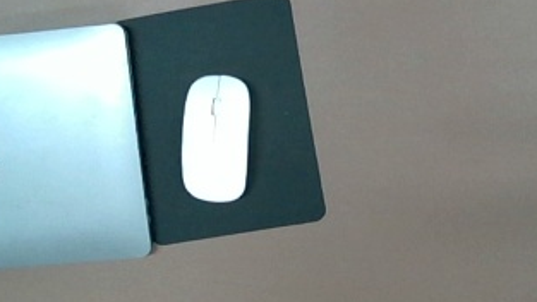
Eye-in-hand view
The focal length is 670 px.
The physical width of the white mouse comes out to 6 centimetres.
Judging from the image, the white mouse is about 11 centimetres long.
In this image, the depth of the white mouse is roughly 59 centimetres.
